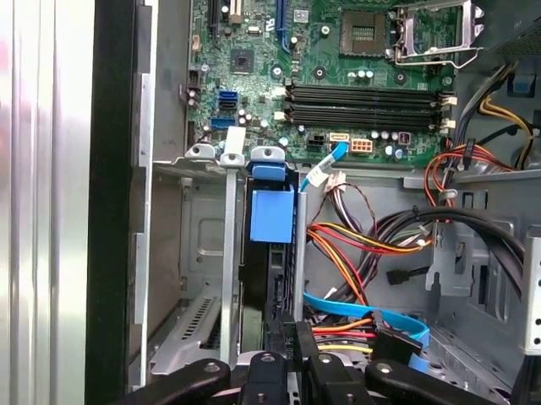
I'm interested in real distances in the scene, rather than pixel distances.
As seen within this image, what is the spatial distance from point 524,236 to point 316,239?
143mm

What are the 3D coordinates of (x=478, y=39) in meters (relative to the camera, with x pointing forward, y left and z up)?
(0.284, -0.179, 0.145)

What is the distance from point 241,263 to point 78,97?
0.270 metres

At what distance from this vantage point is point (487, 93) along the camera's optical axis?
0.294 meters

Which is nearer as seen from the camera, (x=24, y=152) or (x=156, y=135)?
(x=156, y=135)

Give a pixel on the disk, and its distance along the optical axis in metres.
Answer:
(272, 254), 0.178 metres

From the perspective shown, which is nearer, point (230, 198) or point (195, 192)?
point (230, 198)

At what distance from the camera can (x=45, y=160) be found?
33.0 cm

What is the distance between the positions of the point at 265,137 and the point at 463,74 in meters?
0.203

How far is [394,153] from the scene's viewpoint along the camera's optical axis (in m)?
0.312

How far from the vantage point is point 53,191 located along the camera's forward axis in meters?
0.331

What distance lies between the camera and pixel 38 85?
328mm

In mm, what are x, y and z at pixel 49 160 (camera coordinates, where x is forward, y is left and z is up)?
(330, 221, 46)

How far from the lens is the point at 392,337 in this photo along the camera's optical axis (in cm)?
13.0

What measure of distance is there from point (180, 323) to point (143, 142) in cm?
14.6

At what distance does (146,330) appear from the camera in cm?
16.4

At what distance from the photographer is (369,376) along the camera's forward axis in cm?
10.3

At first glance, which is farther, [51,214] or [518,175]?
[51,214]
